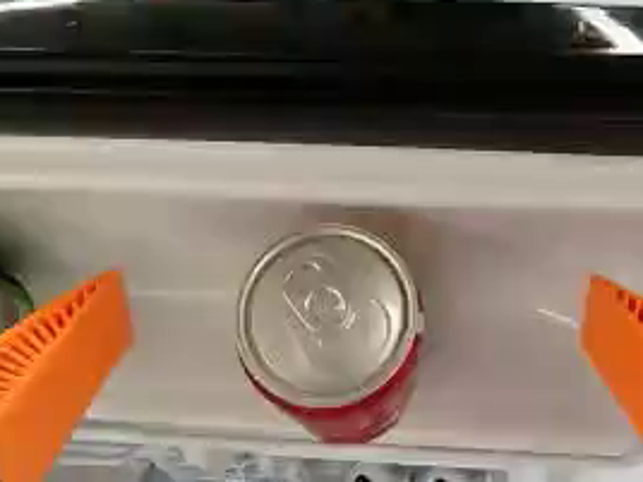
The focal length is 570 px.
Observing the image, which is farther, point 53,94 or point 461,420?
point 461,420

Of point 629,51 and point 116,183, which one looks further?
point 116,183

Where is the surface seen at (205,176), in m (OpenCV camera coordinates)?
(-0.029, -0.017, 0.145)

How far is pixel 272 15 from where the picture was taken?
0.121 meters

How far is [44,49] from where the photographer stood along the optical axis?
4.94 inches

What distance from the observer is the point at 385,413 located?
18.4 cm

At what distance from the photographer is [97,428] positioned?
265 millimetres

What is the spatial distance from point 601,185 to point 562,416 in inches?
5.20

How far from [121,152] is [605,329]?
0.145 m

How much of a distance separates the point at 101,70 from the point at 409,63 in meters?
0.068

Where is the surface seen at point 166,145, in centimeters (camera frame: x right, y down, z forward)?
(-3.8, -2.4, 14.1)

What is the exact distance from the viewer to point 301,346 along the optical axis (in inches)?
6.60

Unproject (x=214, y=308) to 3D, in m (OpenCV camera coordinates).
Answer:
(-0.045, 0.027, 0.255)

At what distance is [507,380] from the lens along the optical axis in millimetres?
234

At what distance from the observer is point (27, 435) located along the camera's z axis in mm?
137

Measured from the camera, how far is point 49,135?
14.4cm

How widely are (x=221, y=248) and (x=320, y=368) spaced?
7.6 centimetres

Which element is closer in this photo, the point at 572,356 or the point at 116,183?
the point at 116,183

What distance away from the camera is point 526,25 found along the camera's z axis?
11.1 centimetres

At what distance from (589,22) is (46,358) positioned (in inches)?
5.59

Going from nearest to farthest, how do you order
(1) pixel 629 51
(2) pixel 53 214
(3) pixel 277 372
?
(1) pixel 629 51, (3) pixel 277 372, (2) pixel 53 214

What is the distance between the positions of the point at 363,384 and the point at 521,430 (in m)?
0.104

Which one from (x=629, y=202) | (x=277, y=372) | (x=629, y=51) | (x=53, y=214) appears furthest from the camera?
(x=53, y=214)
